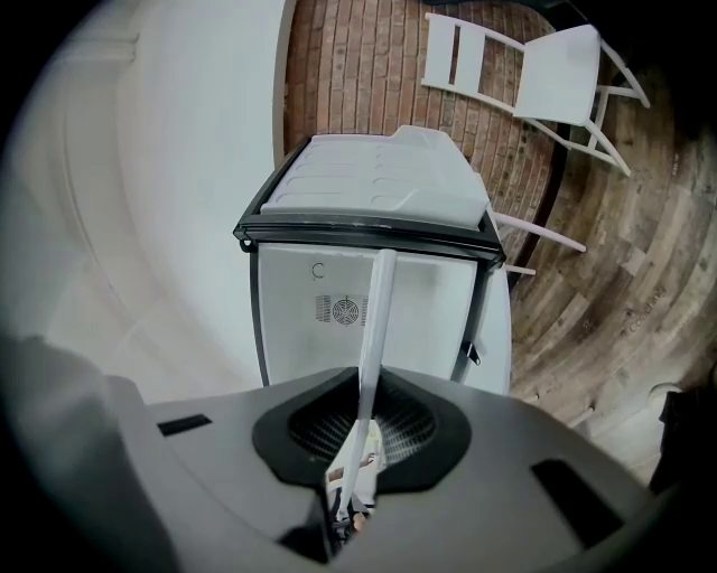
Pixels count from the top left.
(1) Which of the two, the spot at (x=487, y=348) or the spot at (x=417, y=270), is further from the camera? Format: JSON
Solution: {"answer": "spot at (x=417, y=270)"}
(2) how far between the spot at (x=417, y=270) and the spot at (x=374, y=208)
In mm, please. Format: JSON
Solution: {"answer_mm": 271}
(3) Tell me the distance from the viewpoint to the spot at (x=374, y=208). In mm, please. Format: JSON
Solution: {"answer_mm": 239}
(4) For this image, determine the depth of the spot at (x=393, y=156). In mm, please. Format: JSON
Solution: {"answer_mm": 343}
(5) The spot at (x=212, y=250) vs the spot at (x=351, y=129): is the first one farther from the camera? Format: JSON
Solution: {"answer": true}
